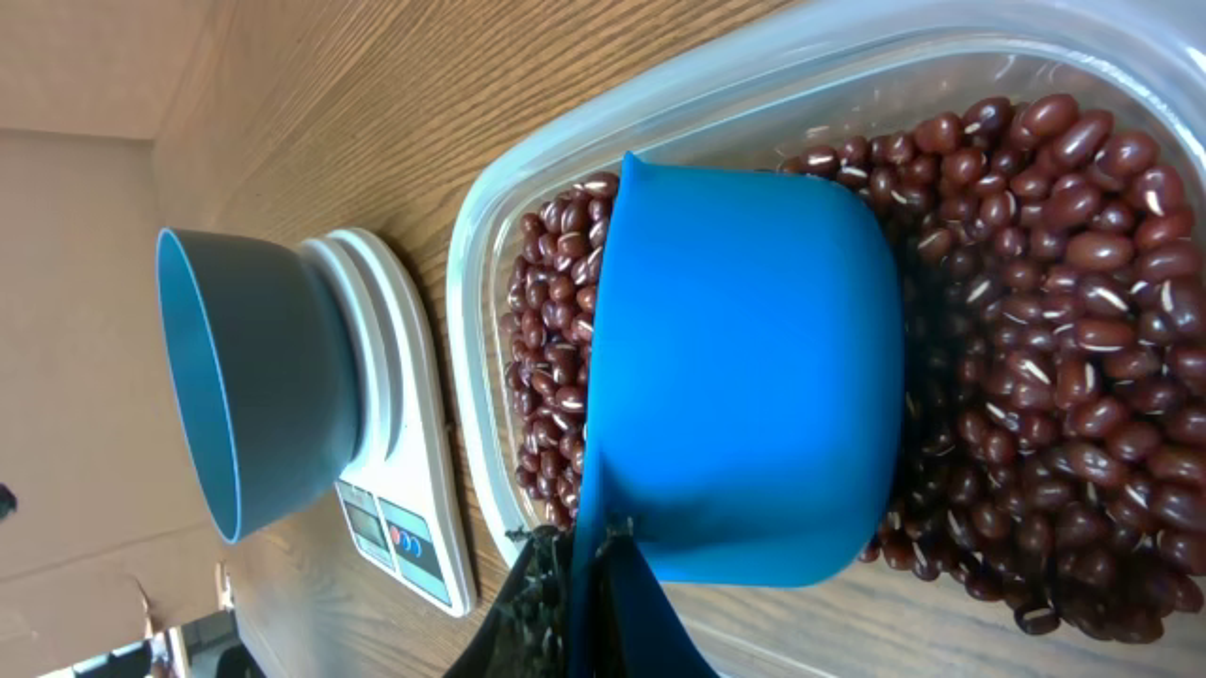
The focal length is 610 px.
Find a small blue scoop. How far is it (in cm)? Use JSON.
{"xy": [747, 394], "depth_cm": 9.2}
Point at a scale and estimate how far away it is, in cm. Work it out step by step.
Location: (396, 488)
Edges: (353, 228), (414, 590)
Span in pixels = sqrt((414 - 353)**2 + (590 - 228)**2) = 367 px
Actual span ~ 21.8 cm
Distance from the camera = focal length * actual span / span in pixels = 610 * 21.8 / 367 = 36.2 cm
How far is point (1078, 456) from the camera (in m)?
0.091
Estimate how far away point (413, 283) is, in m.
0.339
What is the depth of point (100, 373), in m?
0.910
